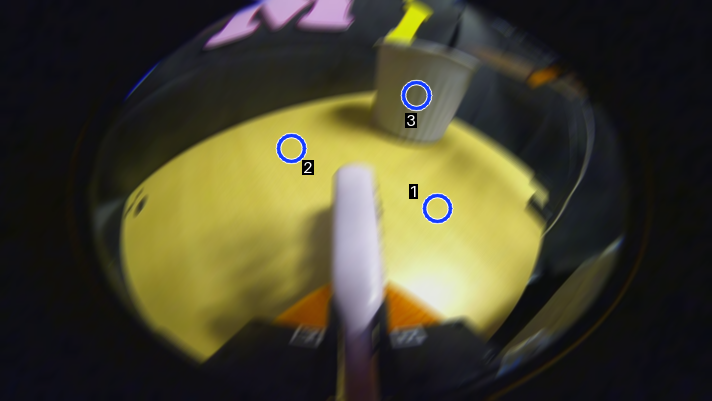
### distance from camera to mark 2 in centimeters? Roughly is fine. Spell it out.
twenty-six centimetres

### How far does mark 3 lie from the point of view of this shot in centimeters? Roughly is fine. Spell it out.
twenty-two centimetres

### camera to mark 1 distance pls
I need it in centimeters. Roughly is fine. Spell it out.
twenty-two centimetres

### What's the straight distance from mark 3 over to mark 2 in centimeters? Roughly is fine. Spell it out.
twenty-two centimetres

